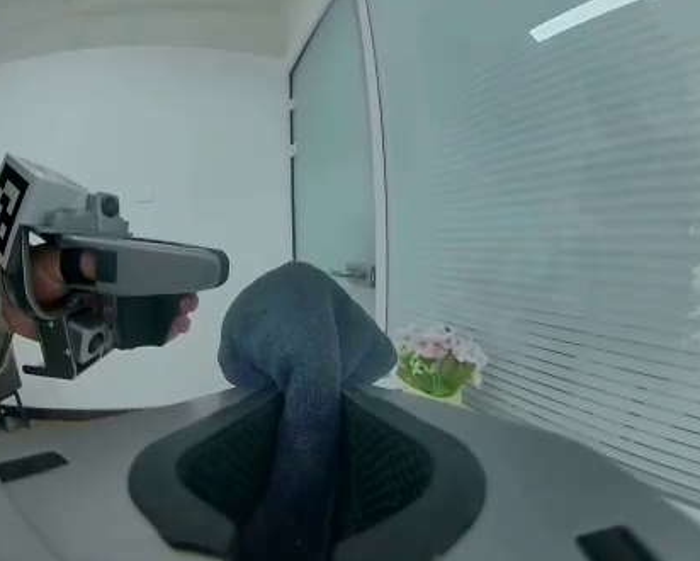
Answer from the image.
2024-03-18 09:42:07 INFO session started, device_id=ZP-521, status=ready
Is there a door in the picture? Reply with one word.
Yes
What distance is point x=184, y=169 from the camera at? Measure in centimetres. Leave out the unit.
118.5
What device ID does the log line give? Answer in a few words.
The device ID is ZP-521.
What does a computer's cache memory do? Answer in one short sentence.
It keeps frequently used data close to the processor so it can be reached quickly.
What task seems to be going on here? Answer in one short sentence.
A gripper seems to be picking up or handling a cloth.
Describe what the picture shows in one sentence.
A gripper holds a dark bluish cloth in a bright room with a glass partition and some pink flowers, while a hand at the left holds another gripper-like device.
